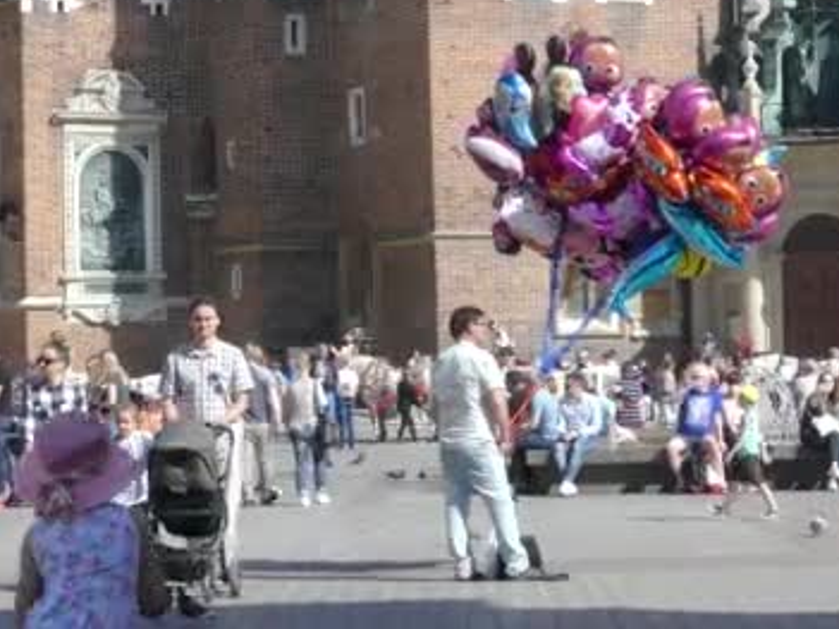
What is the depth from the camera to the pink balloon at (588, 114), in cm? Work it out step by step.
Edges: (584, 95), (584, 137)
Actual span parallel to the image plane ≈ 28.3 cm
Span in the image = 137 - 95 = 42 px
Focal length ≈ 3070 px
Depth = focal length * actual span / span in the image = 3070 * 28.3 / 42 = 2068.6 cm
